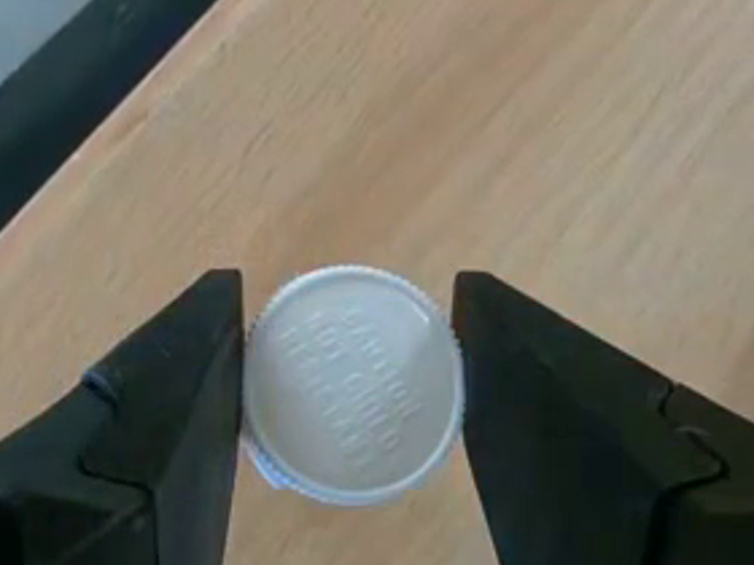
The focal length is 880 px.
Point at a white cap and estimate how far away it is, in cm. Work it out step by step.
Location: (351, 372)
Edges: (352, 267), (352, 504)
Size in the image = 504 - 267 = 237 px
Actual size ≈ 2.5 cm
Distance from the camera = focal length × actual size / size in the image = 880 × 2.5 / 237 = 9.3 cm
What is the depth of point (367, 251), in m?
0.164
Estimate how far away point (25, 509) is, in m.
0.035
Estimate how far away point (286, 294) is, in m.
0.098
